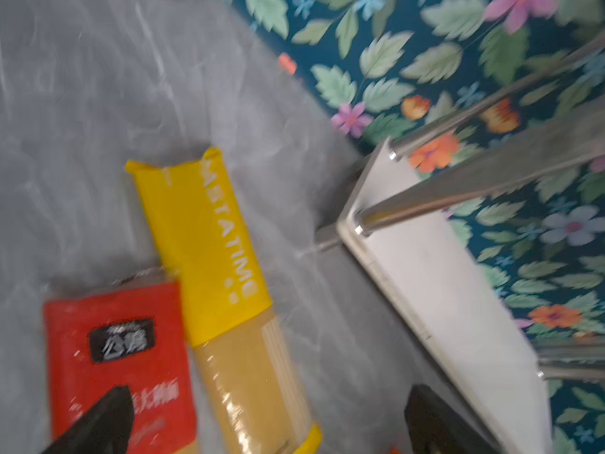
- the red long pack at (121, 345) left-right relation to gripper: left
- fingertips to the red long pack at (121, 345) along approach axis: 88 mm
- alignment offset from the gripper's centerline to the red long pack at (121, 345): 103 mm left, then 72 mm down
